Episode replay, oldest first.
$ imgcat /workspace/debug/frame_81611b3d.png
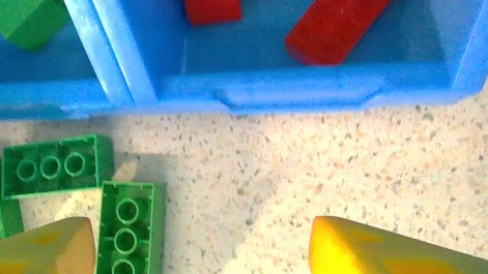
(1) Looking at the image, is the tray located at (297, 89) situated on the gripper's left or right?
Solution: The tray located at (297, 89)? right.
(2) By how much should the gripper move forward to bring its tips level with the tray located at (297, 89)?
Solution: The tray located at (297, 89) is 0.098m ahead.
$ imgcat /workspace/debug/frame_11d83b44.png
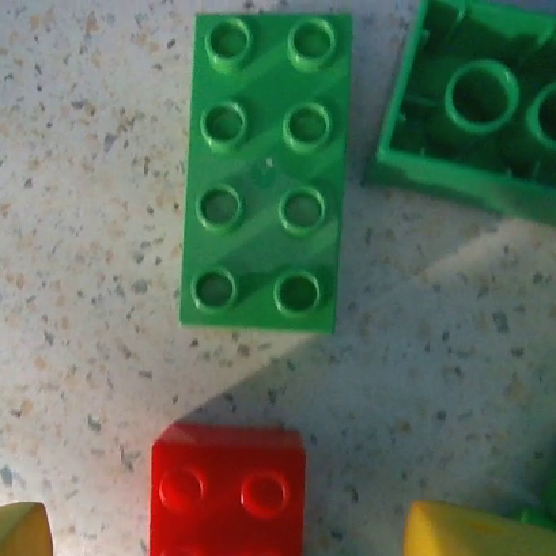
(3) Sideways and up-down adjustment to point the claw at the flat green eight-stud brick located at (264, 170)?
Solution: That's 0.008m right and 0.054m up.
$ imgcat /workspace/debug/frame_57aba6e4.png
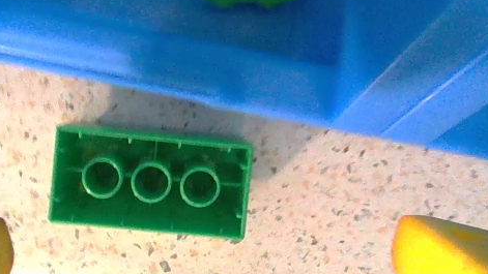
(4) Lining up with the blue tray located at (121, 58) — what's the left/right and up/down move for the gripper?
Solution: 0.019m left and 0.035m up to line up with the blue tray located at (121, 58).
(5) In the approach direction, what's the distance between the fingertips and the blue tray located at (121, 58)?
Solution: It's 0.023m.
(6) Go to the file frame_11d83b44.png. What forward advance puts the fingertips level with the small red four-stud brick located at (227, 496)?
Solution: It's 0.012m.
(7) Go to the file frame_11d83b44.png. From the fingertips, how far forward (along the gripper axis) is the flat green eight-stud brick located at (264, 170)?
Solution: It's 0.040m.
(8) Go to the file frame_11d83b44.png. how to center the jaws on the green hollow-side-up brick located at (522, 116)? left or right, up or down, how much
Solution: The move is 0.057m right and 0.065m up.
